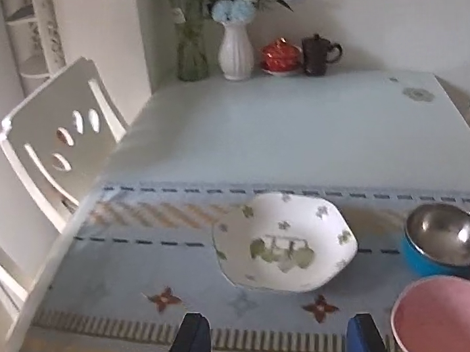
Moving a pointer rightward across the image, is the dark teapot located at [317, 50] reached after the white vase located at [236, 50]? yes
To move the dark teapot located at [317, 50] away from the middle of the image, do I slide it right or left? right
